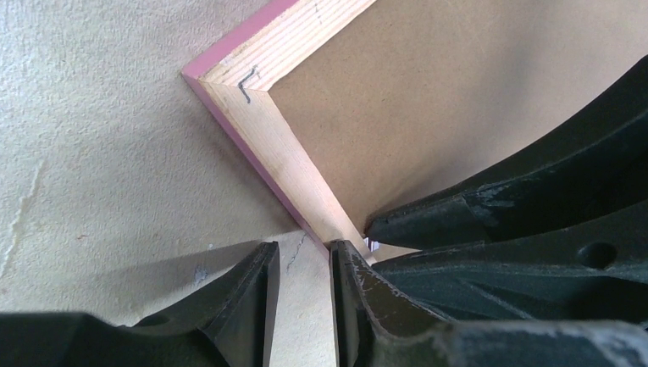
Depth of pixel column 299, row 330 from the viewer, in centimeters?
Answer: Estimated at 18.2 centimeters.
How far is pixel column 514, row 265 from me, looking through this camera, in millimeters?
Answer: Somewhere near 113 millimeters.
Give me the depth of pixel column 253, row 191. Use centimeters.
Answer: The depth is 14.1 centimeters.
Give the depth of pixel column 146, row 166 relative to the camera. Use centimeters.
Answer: Around 11.6 centimeters.
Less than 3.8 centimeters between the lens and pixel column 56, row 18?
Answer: nope
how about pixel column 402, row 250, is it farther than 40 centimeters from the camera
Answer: nope
